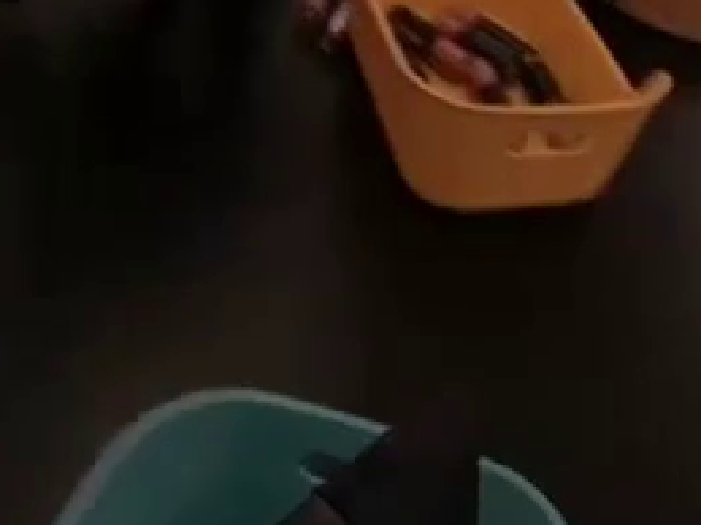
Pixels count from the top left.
- camera to the point at (496, 296) distance pls
(Unit: cm) Format: JSON
- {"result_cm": 31.7}
- The point at (445, 41) from the point at (366, 277), distance? (Unit: cm) Format: JSON
- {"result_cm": 13.5}
- Please report the distance between the lens and the point at (677, 261). (Unit: cm) Format: JSON
- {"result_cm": 33.8}
- How far is the point at (377, 112) from me, looking through this camera? (Unit: cm) Format: JSON
- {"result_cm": 38.4}
- Estimate the depth separation of the point at (629, 253) relative to the point at (120, 380). (Unit: cm) Format: JSON
- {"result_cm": 5.8}
- How far is the point at (366, 277) from me, looking through this camera? (Unit: cm) Format: JSON
- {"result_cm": 31.8}
